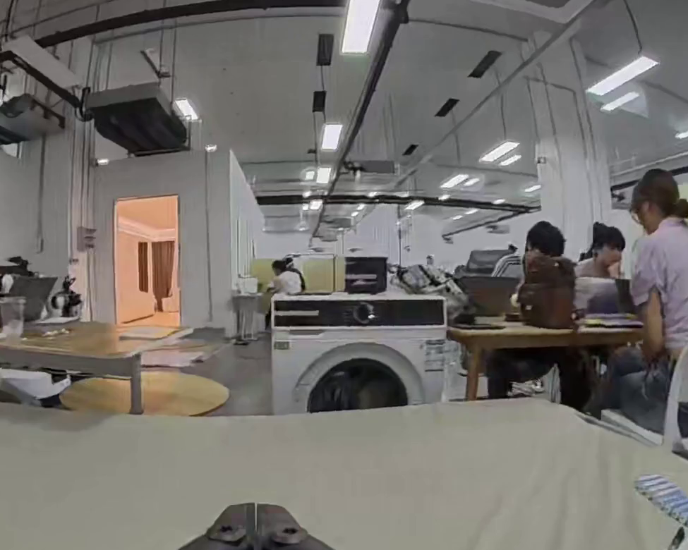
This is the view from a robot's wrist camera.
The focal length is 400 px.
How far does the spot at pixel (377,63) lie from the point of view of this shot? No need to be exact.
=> 4.7m
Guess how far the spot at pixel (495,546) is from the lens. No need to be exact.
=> 0.4m
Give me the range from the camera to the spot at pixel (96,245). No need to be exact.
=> 5.7m
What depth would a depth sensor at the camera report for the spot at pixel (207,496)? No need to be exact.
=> 0.5m
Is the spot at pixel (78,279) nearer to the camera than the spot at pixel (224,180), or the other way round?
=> The spot at pixel (78,279)
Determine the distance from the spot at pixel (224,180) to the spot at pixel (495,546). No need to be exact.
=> 6.3m
